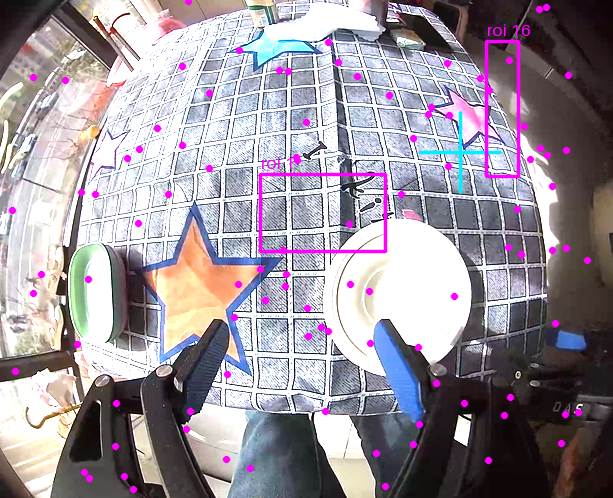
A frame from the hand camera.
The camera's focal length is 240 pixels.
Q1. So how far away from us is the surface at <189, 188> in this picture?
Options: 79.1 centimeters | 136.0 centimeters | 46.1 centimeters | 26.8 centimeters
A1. 26.8 centimeters

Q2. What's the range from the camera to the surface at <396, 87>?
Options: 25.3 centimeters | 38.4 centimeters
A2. 25.3 centimeters

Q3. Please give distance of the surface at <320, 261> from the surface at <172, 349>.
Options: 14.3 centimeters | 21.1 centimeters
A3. 21.1 centimeters

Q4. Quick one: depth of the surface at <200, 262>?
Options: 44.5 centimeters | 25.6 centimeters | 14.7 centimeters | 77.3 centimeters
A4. 25.6 centimeters

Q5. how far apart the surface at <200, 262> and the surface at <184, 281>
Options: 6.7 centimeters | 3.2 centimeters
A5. 3.2 centimeters

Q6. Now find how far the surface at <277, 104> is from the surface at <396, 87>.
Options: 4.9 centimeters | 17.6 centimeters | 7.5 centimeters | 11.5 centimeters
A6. 17.6 centimeters

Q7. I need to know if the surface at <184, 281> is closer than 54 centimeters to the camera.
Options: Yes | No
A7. Yes

